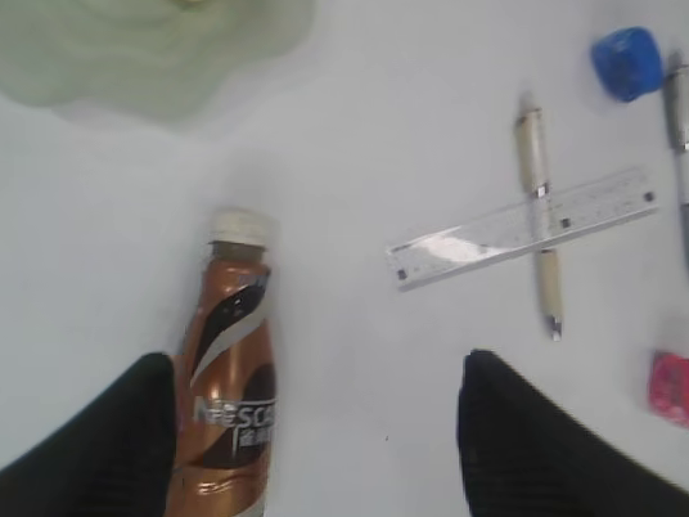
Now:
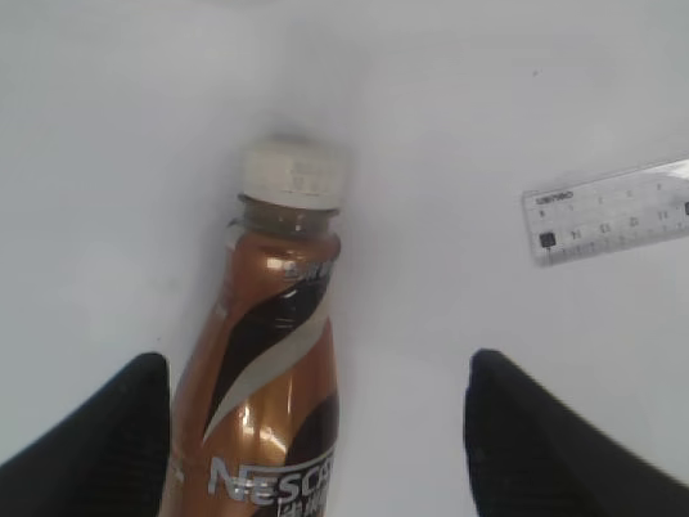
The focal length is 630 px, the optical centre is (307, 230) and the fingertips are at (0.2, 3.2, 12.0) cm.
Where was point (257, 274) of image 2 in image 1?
[221, 283]
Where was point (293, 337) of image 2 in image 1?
[245, 320]
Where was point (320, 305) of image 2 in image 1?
[260, 304]
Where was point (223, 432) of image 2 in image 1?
[201, 381]
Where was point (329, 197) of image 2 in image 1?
[261, 238]
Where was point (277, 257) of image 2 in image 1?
[232, 272]
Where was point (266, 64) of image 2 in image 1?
[221, 173]
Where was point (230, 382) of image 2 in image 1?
[205, 349]
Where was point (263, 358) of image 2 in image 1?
[226, 333]
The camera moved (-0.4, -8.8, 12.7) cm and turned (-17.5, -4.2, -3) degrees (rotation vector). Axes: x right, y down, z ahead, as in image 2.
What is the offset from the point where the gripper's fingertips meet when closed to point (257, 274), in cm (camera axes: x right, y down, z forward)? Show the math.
Match in image 1: (221, 283)
Lens distortion: small
Without the rotation = (221, 283) rotated by (17.5, 4.2, 3) degrees = (269, 85)
Parallax in y = 85 - 274 = -189 px
Pixels from centre = 85 - 230 = -145 px
Depth = (focal length * move down - pixels from centre * move ahead) / parallax = (630 * (-8.8) - (-145) * 12.7) / (-189) = (-5544 - (-1841.5)) / (-189) = -3702.5 / (-189) = 19.6 cm
Right of the camera = (x - centre x) * depth / focal length = (257 - 307) * 19.6 / 630 = -1.6 cm
Down from the camera = (y - centre y) * depth / focal length = (274 - 230) * 19.6 / 630 = 1.4 cm
Offset = (right, down, depth) - fingertips = (-1.6, 1.4, 19.6) - (0.2, 3.2, 12.0) = (-1.8, -1.8, 7.6) cm
Between the fingers? no
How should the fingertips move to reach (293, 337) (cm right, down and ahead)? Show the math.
Match in image 1: (245, 320)
Lens distortion: small
Without the rotation = (245, 320) rotated by (17.5, 4.2, 3) degrees = (292, 124)
Parallax in y = 124 - 337 = -213 px
Pixels from centre = 124 - 230 = -106 px
Depth = (focal length * move down - pixels from centre * move ahead) / parallax = (630 * (-8.8) - (-106) * 12.7) / (-213) = (-5544 - (-1346.2)) / (-213) = -4197.8 / (-213) = 19.7 cm
Right of the camera = (x - centre x) * depth / focal length = (293 - 307) * 19.7 / 630 = -0.4 cm
Down from the camera = (y - centre y) * depth / focal length = (337 - 230) * 19.7 / 630 = 3.3 cm
Offset = (right, down, depth) - fingertips = (-0.4, 3.3, 19.7) - (0.2, 3.2, 12.0) = (-0.6, 0.1, 7.7) cm
Between the fingers? no
